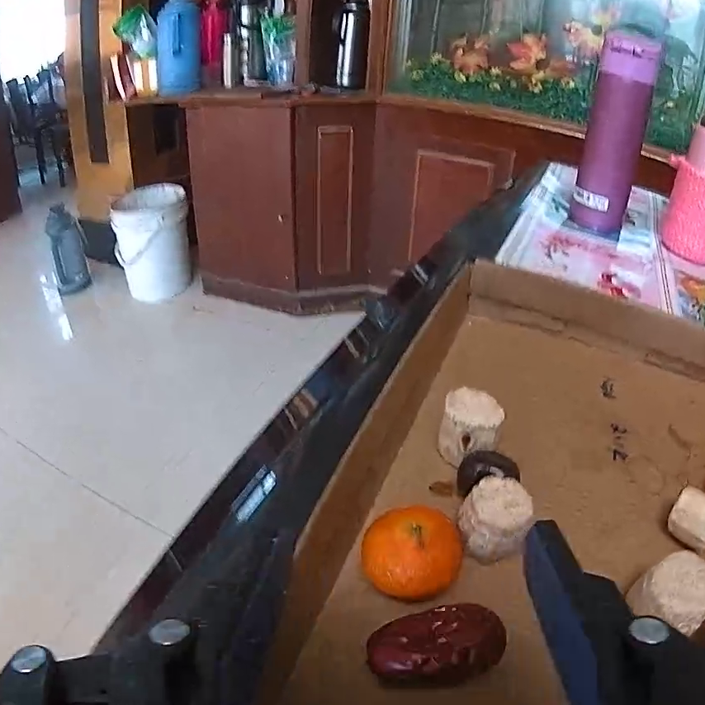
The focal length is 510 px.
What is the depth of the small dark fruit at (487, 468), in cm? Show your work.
Real size ≈ 2.5 cm
Edge pixels: (455, 478), (512, 461)
Size in the image = √((512 − 455)² + (478 − 461)²) = 59 px
Depth = focal length × real size ÷ size in the image = 510 × 2.5 ÷ 59 = 21.6 cm
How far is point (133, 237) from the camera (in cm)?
153.9
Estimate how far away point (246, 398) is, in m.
1.372
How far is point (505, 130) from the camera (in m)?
1.234
